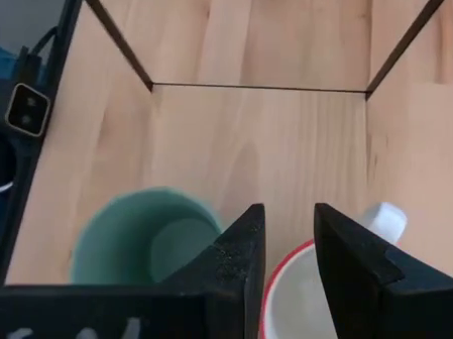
Prompt: For the fingertips to meet the green mug @ column 150, row 231, what sideways, vertical and forward/back shift is required?
Response: That's 9.6 centimeters left, 8.4 centimeters down and 12.0 centimeters forward.

Prompt: For the fingertips to meet the red-rimmed mug @ column 297, row 317, what sideways, vertical and forward/back shift is required?
Response: That's 0.8 centimeters right, 8.1 centimeters down and 3.4 centimeters forward.

